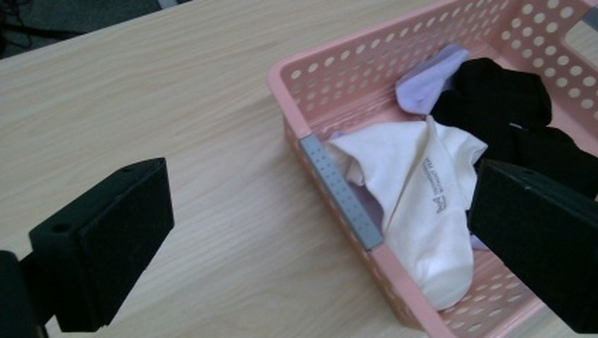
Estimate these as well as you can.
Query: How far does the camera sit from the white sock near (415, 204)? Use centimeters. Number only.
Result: 22.6
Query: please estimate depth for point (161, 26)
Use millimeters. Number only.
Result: 355
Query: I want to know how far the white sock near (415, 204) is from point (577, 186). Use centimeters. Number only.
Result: 14.2
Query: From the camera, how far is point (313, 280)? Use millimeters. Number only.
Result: 238
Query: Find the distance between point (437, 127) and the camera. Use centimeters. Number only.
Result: 27.2
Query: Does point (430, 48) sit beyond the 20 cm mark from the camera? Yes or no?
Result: Yes
